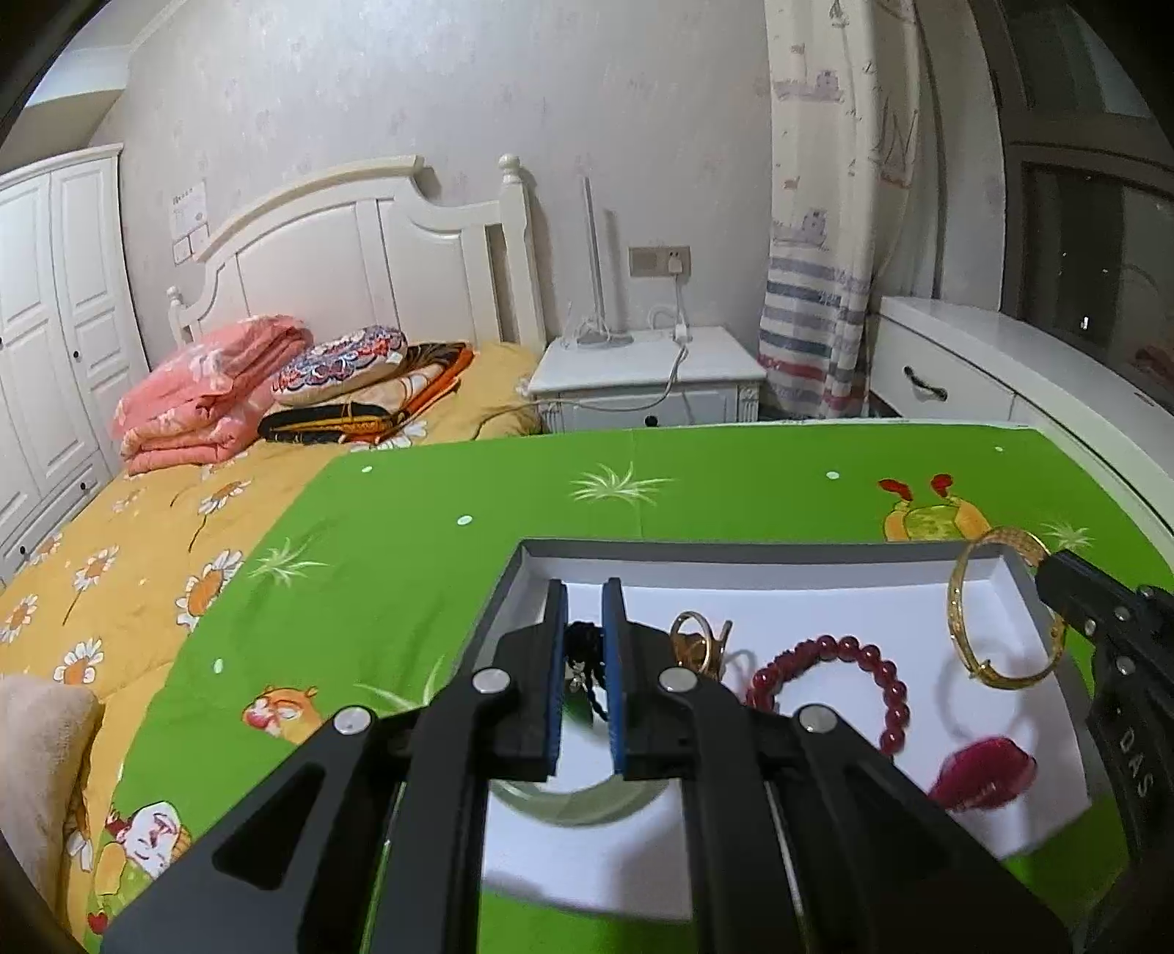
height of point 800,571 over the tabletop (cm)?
Its height is 1.6 centimetres.
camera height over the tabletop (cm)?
The camera is at 18.2 centimetres.
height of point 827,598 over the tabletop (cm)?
It's 0.0 centimetres up.
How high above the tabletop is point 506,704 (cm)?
Its height is 11.1 centimetres.
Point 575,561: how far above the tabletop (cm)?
Its height is 1.7 centimetres.
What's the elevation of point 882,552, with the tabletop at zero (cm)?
It's 2.6 centimetres up.
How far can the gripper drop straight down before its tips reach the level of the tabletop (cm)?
The drop is 8.2 centimetres.
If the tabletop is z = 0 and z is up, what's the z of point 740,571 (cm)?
Its height is 1.5 centimetres.
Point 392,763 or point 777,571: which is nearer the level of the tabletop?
It's point 777,571.
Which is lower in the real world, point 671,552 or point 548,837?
It's point 548,837.
